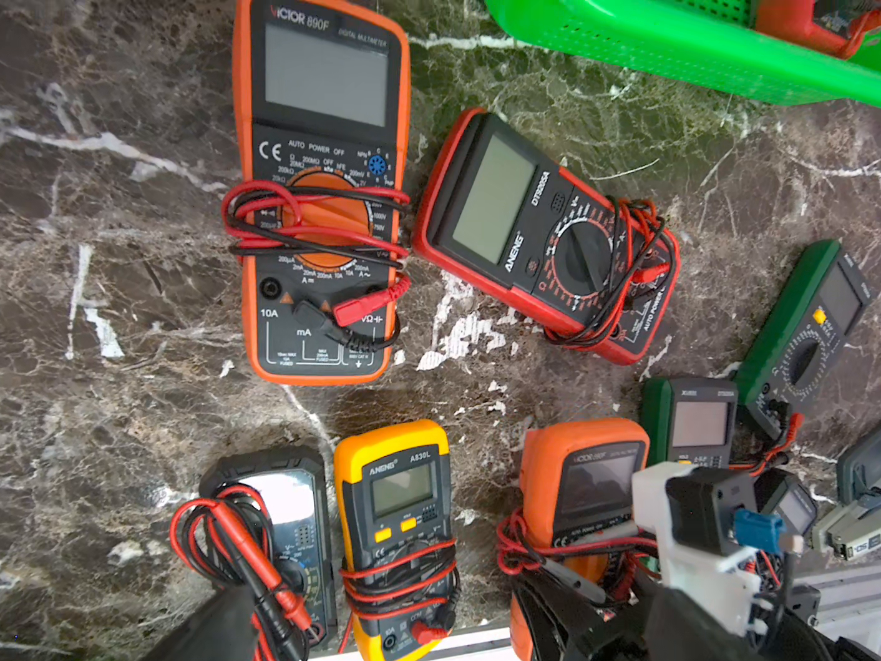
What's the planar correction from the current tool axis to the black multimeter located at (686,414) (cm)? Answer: right 19.1, down 9.3
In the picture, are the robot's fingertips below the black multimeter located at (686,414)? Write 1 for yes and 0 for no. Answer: 1
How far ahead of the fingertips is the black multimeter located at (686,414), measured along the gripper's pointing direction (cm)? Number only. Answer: 22.7
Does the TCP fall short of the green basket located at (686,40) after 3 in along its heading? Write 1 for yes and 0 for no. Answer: 1
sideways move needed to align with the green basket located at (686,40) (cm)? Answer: right 11.1
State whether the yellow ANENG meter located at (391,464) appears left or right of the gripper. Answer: left
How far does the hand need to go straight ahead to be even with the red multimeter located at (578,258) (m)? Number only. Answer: 0.211
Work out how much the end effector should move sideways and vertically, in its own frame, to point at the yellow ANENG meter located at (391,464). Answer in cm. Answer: left 3.5, down 6.5
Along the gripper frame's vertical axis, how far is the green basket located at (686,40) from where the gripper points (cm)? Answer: up 13.0
